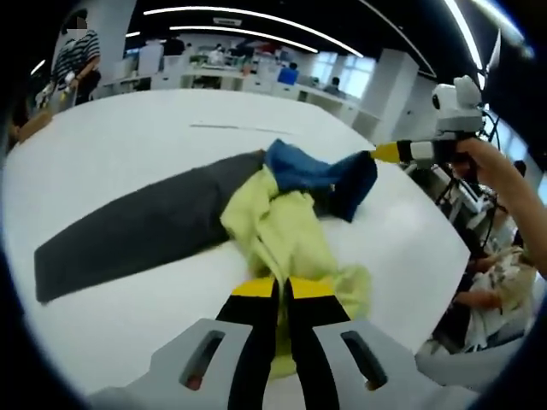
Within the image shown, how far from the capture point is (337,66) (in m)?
4.222

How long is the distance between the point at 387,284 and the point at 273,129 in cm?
46.7

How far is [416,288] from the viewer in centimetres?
19.6

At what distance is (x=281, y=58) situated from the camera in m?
4.411

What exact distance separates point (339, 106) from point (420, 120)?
94.81 inches

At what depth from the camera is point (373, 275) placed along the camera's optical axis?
0.202m

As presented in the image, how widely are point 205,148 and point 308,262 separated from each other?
0.297 m

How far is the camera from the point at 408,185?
1.631 ft

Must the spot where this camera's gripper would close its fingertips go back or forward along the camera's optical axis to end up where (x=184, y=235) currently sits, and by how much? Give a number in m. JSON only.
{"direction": "forward", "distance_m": 0.043}

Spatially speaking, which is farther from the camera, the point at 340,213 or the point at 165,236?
the point at 340,213

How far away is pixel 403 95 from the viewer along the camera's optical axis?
2847 mm

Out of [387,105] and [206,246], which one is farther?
[387,105]

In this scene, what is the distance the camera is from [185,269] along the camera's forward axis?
0.149m

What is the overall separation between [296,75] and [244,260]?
2.666 meters

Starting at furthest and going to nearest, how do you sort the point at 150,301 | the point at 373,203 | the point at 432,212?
the point at 432,212, the point at 373,203, the point at 150,301

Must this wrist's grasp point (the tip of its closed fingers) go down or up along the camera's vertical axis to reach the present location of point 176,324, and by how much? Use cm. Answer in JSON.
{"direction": "down", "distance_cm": 5.3}

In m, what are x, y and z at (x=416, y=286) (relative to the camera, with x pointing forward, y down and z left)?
(0.199, 0.131, -0.210)

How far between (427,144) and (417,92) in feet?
16.186

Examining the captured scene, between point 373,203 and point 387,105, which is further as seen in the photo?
point 387,105

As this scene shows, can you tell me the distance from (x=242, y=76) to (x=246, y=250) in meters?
2.415

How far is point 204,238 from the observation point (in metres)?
0.177

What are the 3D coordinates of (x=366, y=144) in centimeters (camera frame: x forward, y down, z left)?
(67.7, -23.9, -35.9)

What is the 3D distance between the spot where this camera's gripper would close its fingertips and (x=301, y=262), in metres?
0.020

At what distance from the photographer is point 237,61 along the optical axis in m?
4.012

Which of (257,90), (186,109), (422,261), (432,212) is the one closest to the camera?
(422,261)

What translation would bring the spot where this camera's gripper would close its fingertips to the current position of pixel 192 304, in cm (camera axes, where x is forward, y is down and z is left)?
(0.2, 4.0, 7.5)

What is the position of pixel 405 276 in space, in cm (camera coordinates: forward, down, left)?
(21.1, 11.4, -19.0)
